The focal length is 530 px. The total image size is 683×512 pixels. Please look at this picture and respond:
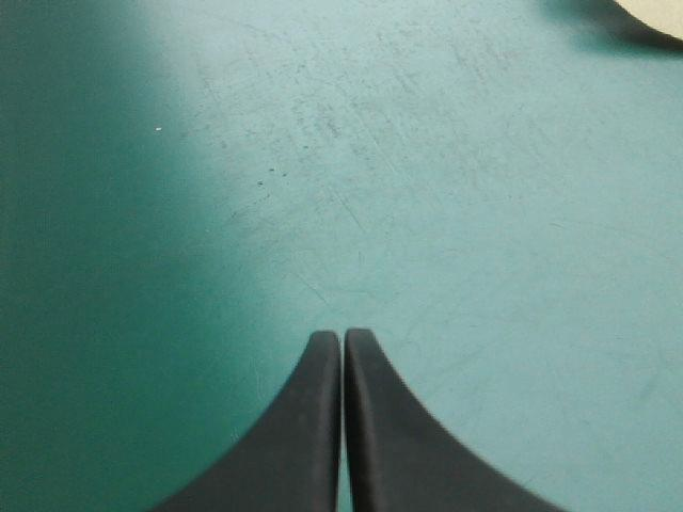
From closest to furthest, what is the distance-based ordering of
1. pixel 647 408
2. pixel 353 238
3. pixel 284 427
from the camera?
pixel 284 427 < pixel 647 408 < pixel 353 238

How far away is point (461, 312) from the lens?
277mm

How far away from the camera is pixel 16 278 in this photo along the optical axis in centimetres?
31.6

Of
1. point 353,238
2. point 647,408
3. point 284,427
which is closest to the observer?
point 284,427

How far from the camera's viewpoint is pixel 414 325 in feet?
0.901

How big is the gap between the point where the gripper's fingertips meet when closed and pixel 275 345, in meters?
0.162

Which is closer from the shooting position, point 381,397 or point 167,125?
point 381,397

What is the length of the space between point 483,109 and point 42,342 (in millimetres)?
311

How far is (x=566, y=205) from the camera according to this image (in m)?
0.312

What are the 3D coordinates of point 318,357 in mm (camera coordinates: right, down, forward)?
(-4, 24, 100)

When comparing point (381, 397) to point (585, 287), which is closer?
point (381, 397)

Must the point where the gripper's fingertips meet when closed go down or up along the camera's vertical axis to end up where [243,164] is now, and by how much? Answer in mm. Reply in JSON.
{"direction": "up", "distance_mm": 76}

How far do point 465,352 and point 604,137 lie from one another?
0.180 meters

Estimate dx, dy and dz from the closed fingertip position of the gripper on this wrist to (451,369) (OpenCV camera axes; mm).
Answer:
(54, 37, 139)

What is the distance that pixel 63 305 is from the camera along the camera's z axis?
303 millimetres

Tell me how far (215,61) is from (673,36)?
34.6cm

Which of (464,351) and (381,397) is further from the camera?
(464,351)

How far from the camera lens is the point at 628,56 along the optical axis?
0.391 m

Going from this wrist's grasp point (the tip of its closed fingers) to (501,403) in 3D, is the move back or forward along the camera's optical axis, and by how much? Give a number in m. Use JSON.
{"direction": "forward", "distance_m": 0.127}

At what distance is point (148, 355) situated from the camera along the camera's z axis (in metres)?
0.279

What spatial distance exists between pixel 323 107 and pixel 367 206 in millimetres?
103

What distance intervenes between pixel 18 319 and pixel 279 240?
0.496 feet

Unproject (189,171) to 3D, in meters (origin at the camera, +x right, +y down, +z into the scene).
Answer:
(-0.101, -0.040, 0.361)

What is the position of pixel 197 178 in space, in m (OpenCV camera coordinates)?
(-0.094, -0.034, 0.356)

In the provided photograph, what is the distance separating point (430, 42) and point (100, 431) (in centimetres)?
35.5

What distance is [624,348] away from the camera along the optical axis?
0.843 ft

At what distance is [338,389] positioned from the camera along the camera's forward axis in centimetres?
9.8
